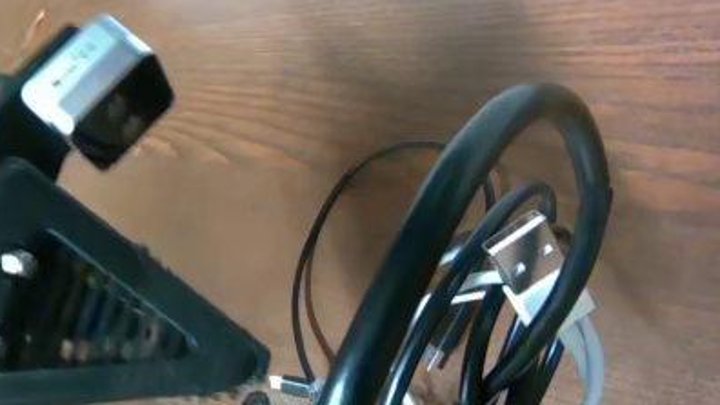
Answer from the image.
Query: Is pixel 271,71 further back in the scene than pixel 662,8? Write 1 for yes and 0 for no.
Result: 1
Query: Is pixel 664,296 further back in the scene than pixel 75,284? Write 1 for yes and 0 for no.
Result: 1
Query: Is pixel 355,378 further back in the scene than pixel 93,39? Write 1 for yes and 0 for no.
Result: 0
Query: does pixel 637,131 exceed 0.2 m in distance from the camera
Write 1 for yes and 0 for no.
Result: 1
